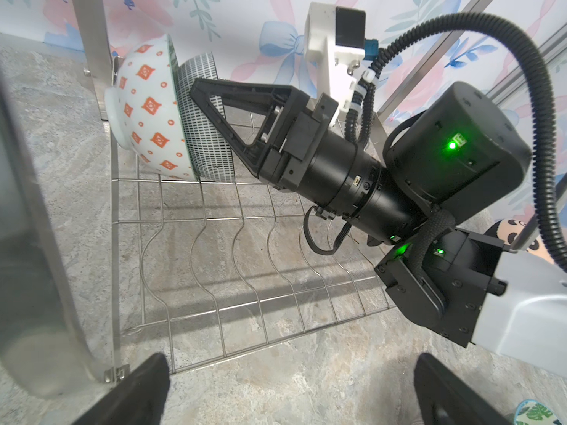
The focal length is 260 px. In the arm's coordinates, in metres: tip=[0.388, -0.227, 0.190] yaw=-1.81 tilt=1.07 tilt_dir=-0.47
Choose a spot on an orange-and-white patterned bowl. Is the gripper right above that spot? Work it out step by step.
Orange-and-white patterned bowl: at (144, 115)
Going straight down, the gripper lands at: (214, 382)
Error right in the image ~ -0.094 m
Error up in the image ~ 0.155 m
Image right, in the arm's axes = (cos(yaw), sin(yaw)) = (cos(-1.81), sin(-1.81)) = (-0.237, -0.972)
Image up, in the arm's axes = (-sin(yaw), cos(yaw)) = (0.972, -0.237)
Move = error right * image right + error up * image up = -0.094 * (-0.237, -0.972) + 0.155 * (0.972, -0.237) = (0.173, 0.055) m
Goal = tip + move = (0.388, -0.227) + (0.173, 0.055) = (0.561, -0.172) m
Distance to move = sqrt(0.173**2 + 0.055**2) = 0.182 m
Lined up (within 0.02 m)? 0.182 >= 0.02, so no
